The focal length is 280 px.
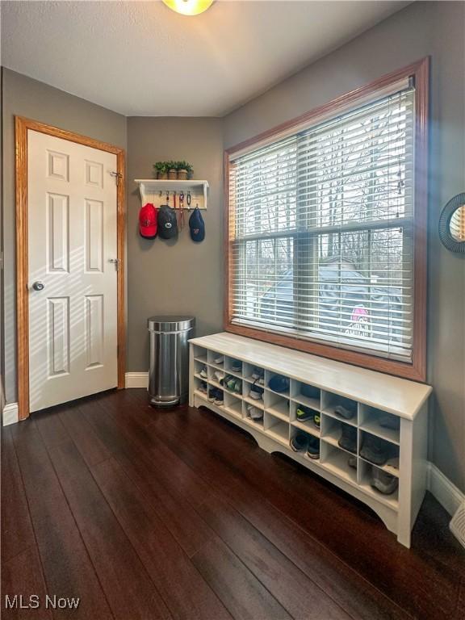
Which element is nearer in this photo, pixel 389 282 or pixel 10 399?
pixel 389 282

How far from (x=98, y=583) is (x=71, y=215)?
2.32m

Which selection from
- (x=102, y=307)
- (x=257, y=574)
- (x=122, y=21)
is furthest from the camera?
(x=102, y=307)

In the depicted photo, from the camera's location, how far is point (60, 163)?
2195 millimetres

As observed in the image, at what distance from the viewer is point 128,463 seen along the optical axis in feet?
5.33

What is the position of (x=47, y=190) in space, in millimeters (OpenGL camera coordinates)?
(-1428, 924, -2137)

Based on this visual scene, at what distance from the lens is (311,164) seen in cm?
193

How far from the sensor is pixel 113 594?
37.8 inches

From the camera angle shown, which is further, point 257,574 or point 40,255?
point 40,255

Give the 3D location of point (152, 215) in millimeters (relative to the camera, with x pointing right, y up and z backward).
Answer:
(-714, 835, -2463)

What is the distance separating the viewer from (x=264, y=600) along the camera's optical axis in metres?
0.95

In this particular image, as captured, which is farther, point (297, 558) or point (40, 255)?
point (40, 255)

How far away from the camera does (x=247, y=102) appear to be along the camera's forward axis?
2.29m

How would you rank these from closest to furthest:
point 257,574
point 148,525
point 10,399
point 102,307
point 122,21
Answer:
point 257,574 → point 148,525 → point 122,21 → point 10,399 → point 102,307

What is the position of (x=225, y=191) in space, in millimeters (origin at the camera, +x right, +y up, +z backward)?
(-62, 1068, -2504)

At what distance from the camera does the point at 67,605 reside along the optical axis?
3.07 feet

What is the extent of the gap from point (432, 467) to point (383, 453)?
361 mm

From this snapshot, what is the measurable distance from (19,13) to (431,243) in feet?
8.25

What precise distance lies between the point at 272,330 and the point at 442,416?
1180 millimetres

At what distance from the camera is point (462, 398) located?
4.23ft

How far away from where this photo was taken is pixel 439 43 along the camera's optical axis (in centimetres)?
134

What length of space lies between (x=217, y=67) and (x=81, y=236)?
1.62 metres

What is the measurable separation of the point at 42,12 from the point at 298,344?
2.46m
